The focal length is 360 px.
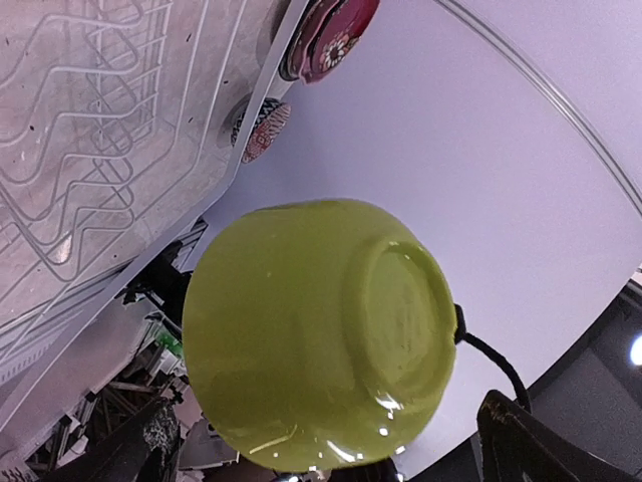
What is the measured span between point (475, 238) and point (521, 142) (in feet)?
0.78

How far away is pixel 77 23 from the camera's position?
0.525ft

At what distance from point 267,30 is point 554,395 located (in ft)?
11.87

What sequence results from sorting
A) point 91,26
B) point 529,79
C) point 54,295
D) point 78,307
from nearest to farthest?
point 91,26 < point 54,295 < point 78,307 < point 529,79

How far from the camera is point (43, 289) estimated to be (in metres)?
0.32

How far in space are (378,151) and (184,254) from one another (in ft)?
1.63

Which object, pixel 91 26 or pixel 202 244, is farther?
pixel 202 244

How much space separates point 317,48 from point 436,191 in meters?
0.42

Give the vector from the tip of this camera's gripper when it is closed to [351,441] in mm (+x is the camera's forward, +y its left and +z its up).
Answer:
(10, -8, -15)

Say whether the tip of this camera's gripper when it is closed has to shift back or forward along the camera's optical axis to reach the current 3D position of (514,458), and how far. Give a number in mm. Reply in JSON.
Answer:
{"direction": "back", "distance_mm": 21}

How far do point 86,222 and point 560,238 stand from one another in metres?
0.89

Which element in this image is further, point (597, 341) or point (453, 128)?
point (597, 341)

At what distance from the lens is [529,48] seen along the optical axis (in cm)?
55.5

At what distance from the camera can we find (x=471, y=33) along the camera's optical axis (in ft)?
2.04

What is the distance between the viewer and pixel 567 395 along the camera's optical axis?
8.209 ft

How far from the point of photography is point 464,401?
0.85 metres

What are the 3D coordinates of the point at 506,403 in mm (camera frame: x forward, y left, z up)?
(81, -50, -44)

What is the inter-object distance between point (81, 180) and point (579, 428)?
3.46 meters

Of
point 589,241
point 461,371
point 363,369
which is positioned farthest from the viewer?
point 461,371

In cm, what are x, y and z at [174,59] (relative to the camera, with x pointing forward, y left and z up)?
(28.5, 14.0, 17.2)

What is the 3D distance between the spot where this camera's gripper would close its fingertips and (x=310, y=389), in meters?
0.01

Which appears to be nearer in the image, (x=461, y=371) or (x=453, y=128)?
(x=453, y=128)

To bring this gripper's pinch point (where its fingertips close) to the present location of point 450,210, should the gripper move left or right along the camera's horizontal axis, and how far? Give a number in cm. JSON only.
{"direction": "right", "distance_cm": 27.4}

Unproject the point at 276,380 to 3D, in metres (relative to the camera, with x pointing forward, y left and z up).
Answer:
(0.104, 0.014, -0.043)

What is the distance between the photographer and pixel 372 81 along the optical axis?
2.233ft

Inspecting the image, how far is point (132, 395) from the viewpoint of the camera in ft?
10.87

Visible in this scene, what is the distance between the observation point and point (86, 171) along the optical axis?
11.13 inches
